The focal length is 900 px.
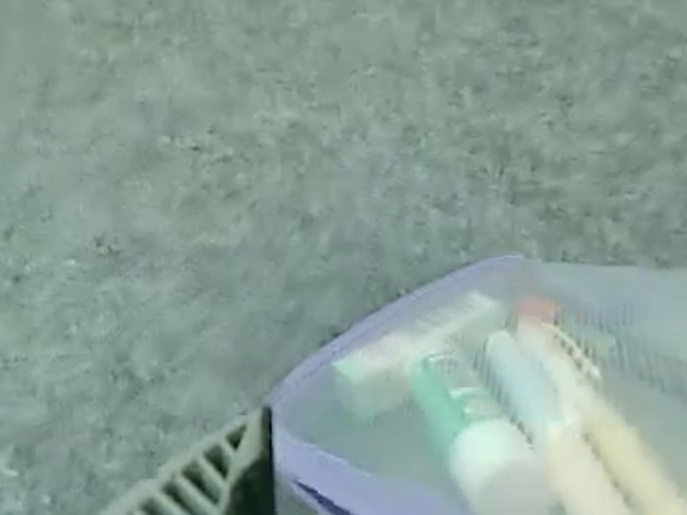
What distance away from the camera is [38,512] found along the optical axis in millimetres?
254

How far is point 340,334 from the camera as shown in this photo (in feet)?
0.988

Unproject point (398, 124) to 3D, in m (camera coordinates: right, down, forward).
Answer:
(0.022, -0.052, 0.356)

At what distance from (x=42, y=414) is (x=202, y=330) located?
0.055 meters

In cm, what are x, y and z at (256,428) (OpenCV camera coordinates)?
(-1.2, 2.3, 12.2)

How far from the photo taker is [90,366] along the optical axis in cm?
27.9

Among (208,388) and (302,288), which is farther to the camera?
(302,288)

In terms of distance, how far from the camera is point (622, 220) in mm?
353

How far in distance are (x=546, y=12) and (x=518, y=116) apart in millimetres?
66

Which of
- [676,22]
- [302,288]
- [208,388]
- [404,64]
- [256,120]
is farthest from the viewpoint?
[676,22]

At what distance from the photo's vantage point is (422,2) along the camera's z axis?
1.294ft

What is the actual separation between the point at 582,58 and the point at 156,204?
0.653 ft

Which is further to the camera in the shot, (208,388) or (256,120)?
(256,120)

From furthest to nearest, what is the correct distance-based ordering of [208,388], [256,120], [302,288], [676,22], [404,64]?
1. [676,22]
2. [404,64]
3. [256,120]
4. [302,288]
5. [208,388]

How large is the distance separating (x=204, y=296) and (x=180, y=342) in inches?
0.74

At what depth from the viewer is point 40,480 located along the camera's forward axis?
0.259 meters

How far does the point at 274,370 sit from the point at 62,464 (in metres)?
0.070

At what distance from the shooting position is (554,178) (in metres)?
0.357

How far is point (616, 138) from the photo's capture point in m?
0.375

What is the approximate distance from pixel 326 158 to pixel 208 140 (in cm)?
4.4

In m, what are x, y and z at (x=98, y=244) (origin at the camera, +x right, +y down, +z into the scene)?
(-0.082, -0.004, 0.303)

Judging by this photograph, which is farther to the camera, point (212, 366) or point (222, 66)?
point (222, 66)

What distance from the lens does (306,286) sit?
30.9cm
